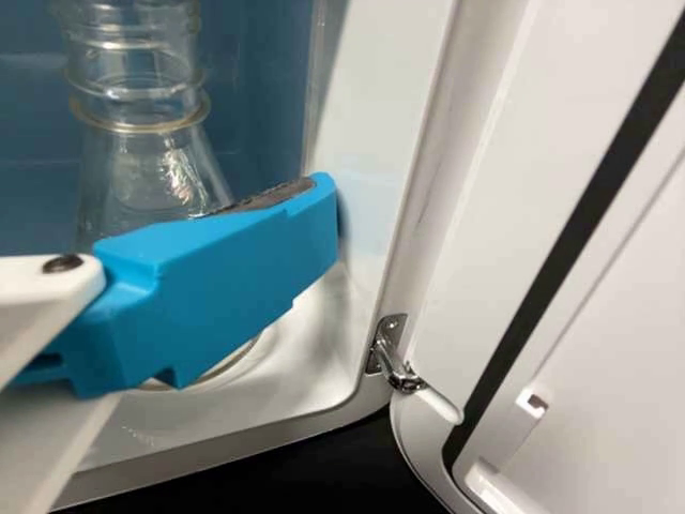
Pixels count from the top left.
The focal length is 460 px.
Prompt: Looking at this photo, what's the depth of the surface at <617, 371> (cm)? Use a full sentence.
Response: From the lens, the surface at <617, 371> is about 12.1 cm away.

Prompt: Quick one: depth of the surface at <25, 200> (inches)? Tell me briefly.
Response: The surface at <25, 200> sits 10.9 in from the camera.

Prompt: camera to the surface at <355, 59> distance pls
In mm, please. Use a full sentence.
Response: The surface at <355, 59> has a depth from the camera of 143 mm.

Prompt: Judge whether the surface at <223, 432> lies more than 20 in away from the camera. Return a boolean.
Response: False

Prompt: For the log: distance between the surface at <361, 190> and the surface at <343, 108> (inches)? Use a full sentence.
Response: The vector from the surface at <361, 190> to the surface at <343, 108> has a length of 1.1 in.

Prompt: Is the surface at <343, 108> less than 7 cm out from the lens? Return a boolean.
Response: False

